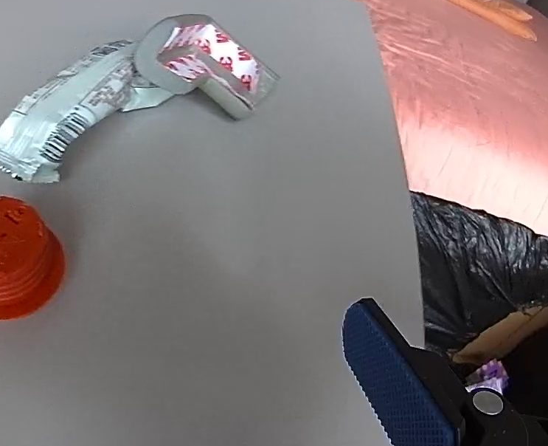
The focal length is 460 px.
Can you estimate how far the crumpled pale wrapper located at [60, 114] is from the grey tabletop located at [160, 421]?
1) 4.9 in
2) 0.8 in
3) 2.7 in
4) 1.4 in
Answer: 1)
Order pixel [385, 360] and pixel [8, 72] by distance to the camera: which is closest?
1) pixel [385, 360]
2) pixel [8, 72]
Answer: 1)
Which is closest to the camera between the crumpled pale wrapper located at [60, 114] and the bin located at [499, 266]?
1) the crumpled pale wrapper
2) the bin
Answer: 1)
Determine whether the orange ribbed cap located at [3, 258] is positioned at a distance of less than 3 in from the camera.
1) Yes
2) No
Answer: 2)
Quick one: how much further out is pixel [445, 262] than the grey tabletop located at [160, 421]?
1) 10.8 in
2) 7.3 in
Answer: 1)
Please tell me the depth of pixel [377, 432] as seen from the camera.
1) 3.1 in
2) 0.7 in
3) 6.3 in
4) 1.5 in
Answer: 3)
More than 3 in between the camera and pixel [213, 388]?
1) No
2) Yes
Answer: 2)
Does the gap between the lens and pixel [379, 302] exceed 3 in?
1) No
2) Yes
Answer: 2)
